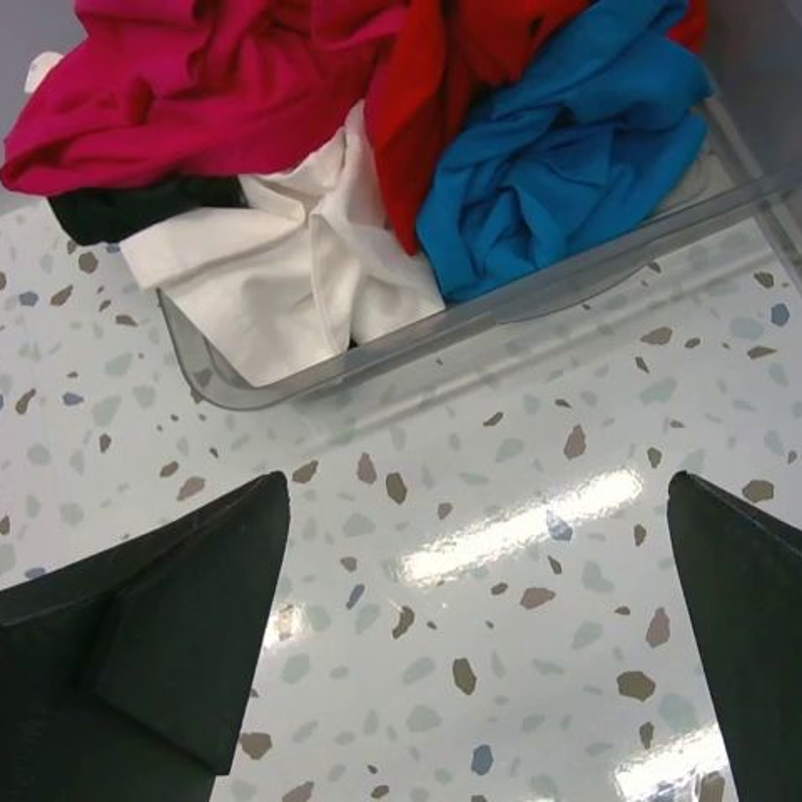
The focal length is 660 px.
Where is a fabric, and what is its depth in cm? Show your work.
Position in the image: (567, 157)
Edges: (436, 276), (685, 49)
Apparent span = sqrt((685 - 436)^2 + (276 - 49)^2) = 337 px
Actual span ≈ 19.3 cm
Distance from the camera = focal length * actual span / apparent span = 660 * 19.3 / 337 = 37.8 cm
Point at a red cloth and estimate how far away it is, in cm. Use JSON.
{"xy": [690, 32], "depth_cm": 43.8}
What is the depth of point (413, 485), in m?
0.416
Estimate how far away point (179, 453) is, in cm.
43.5
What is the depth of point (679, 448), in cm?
40.8
